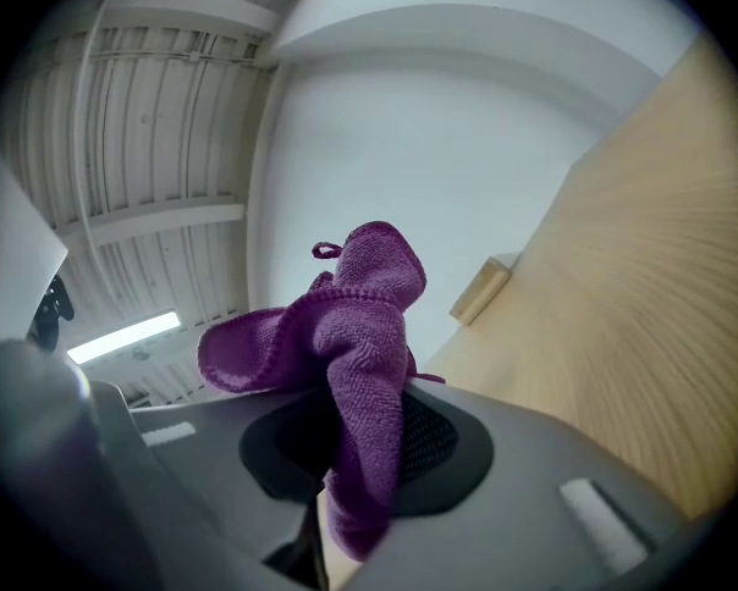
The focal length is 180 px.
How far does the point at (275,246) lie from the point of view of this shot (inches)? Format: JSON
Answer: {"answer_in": 54.7}
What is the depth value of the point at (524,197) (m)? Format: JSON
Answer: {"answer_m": 0.430}
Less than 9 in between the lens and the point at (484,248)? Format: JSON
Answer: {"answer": false}
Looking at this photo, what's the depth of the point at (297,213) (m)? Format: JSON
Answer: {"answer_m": 1.101}
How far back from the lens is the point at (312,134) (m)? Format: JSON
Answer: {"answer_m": 0.827}
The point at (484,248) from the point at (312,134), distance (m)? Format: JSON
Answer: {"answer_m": 1.088}
